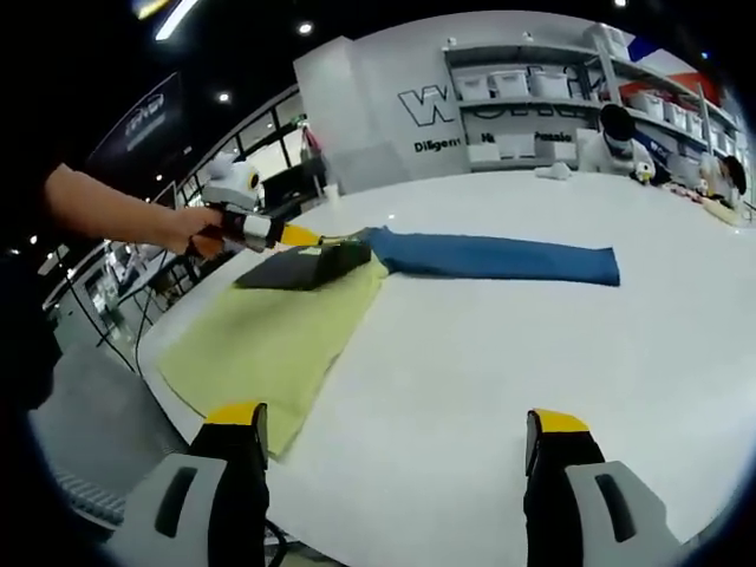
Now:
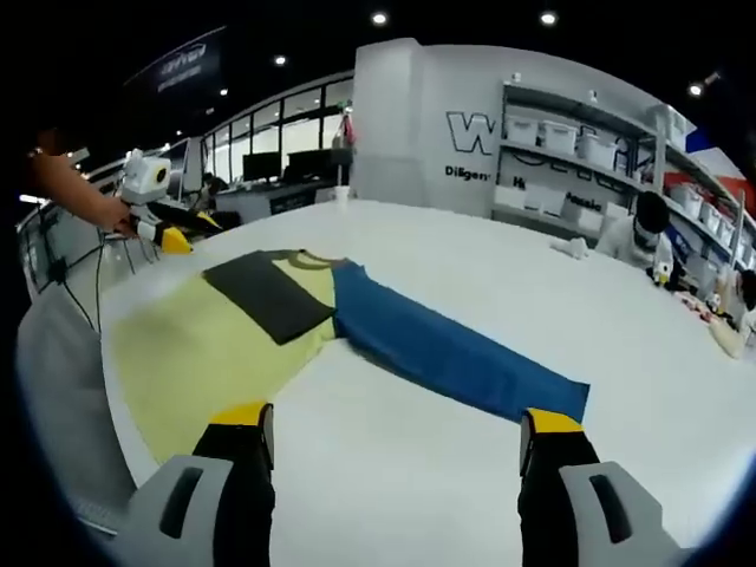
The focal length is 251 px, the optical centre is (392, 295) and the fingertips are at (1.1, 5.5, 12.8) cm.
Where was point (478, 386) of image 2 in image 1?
[523, 268]
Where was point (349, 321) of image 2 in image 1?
[398, 258]
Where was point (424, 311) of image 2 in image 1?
[455, 238]
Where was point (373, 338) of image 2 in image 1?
[423, 262]
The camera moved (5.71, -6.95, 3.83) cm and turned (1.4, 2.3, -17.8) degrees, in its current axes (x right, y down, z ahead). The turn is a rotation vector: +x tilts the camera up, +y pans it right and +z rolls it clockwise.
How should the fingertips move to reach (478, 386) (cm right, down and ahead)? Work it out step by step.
Same point in image 1: (523, 268)
Lens distortion: too large to triangulate
Estimated depth ≈ 22.6 cm
Right of the camera ≈ 8.6 cm
Down from the camera ≈ 9.0 cm
From the fingertips = (right, down, depth) - fingertips = (8.6, 9.0, 22.6) - (1.1, 5.5, 12.8) = (7.5, 3.5, 9.8) cm
Would closing now pinch that exact spot? no
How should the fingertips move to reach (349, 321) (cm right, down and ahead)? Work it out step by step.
Same point in image 1: (398, 258)
Lens distortion: small
Corrected for the turn = (398, 258) rotated by (-1.4, -2.3, 17.8) degrees = (398, 266)
Parallax in y = 266 - 321 = -55 px
Pixels from centre = 266 - 295 = -29 px
Depth = (focal length * move down - pixels from centre * move ahead) / parallax = (251 * (-6.95) - (-29) * 3.83) / (-55) = (-1744.45 - (-111.07)) / (-55) = -1633.38 / (-55) = 29.7 cm
Right of the camera = (x - centre x) * depth / focal length = (349 - 392) * 29.7 / 251 = -5.1 cm
Down from the camera = (y - centre y) * depth / focal length = (321 - 295) * 29.7 / 251 = 3.1 cm
From the fingertips = (right, down, depth) - fingertips = (-5.1, 3.1, 29.7) - (1.1, 5.5, 12.8) = (-6.2, -2.4, 16.9) cm
Would closing now pinch that exact spot? no
